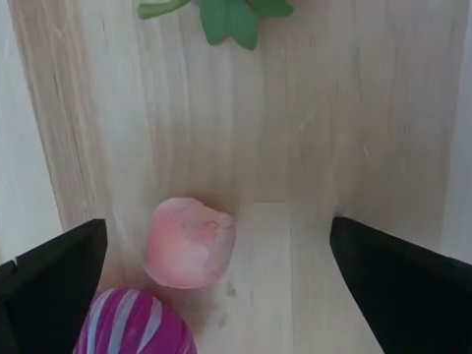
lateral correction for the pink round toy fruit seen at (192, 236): 1.0cm left
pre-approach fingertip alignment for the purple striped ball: 3.0cm left; 2.7cm down
